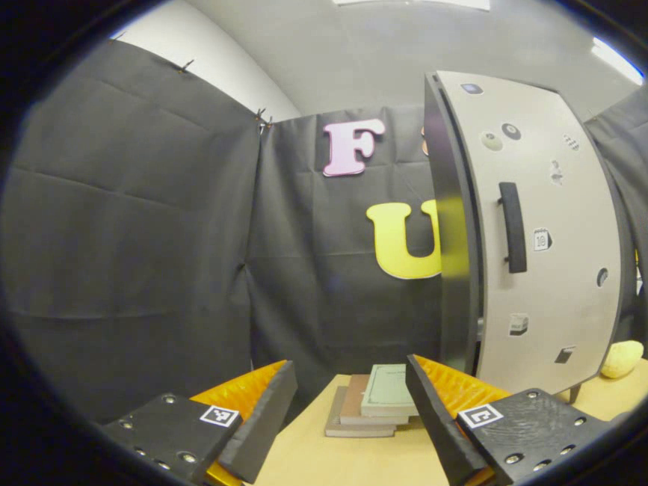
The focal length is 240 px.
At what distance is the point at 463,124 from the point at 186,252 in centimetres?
90.1

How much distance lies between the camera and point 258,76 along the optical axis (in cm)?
174.7

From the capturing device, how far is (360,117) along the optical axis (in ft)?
3.53

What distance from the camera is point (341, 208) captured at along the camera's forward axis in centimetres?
96.4

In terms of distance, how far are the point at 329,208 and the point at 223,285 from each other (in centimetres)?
55.8

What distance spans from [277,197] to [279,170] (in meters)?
0.17

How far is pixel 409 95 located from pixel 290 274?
8.664ft

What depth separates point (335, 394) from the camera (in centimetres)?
68.3

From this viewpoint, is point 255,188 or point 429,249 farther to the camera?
point 255,188

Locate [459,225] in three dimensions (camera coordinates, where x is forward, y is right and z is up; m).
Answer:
(0.395, 0.252, 0.038)

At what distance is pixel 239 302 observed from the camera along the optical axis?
93.5 centimetres

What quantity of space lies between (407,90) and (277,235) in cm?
246.1

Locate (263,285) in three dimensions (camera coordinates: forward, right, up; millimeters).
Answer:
(968, -257, -203)

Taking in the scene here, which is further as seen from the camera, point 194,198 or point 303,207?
point 303,207

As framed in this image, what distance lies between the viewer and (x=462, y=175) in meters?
0.35

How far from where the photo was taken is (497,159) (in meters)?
0.31

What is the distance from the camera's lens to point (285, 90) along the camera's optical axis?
2.25 m

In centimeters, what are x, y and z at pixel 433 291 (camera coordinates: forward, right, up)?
(80.1, 40.3, -20.9)

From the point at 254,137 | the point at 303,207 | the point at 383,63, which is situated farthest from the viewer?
the point at 383,63

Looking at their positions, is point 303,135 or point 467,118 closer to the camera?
point 467,118

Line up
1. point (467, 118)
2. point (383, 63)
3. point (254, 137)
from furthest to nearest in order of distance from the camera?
point (383, 63) > point (254, 137) > point (467, 118)

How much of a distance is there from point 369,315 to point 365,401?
42.5cm

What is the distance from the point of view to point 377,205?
35.79 inches
